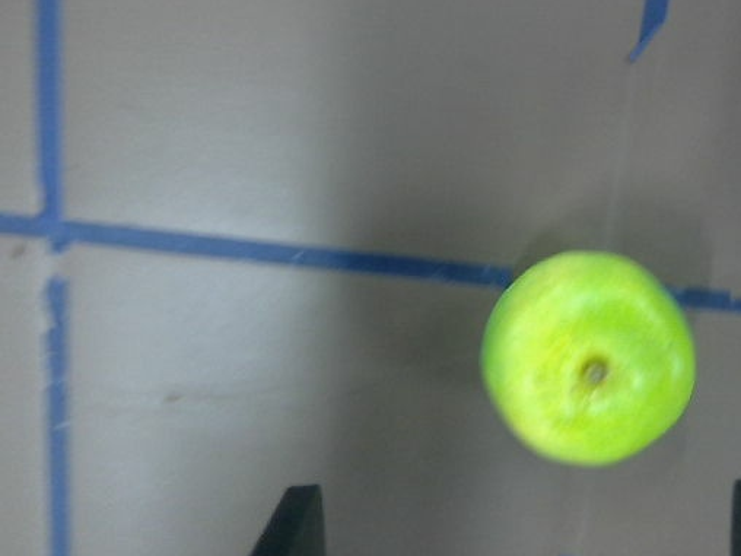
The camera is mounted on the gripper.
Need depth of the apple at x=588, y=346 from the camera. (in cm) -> 23.7 centimetres.
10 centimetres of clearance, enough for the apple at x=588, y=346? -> Yep.
